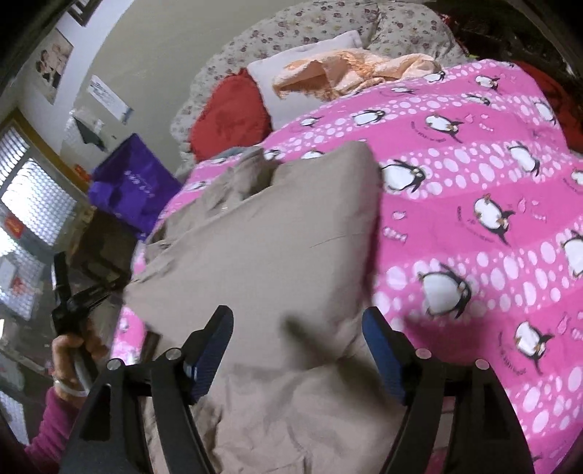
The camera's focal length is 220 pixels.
From the lens, point <278, 352> is about 18 cm away.
From the lens, point <245, 399> is about 19 cm away.
From the lens, point <435, 128> is about 22 cm away.
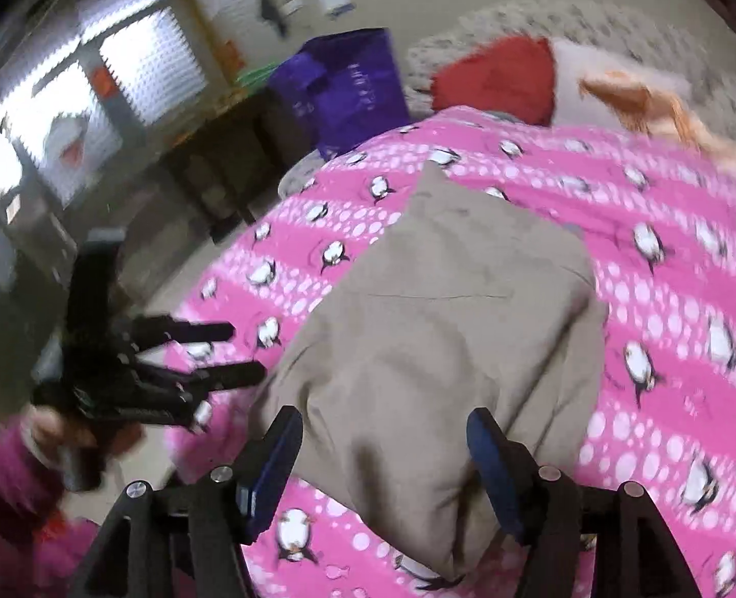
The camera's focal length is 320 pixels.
From the lens, point <400, 581> is about 15 cm away.
From the lens, point <262, 265> is about 47 cm away.
From the lens, point <607, 236> is about 25 cm away.
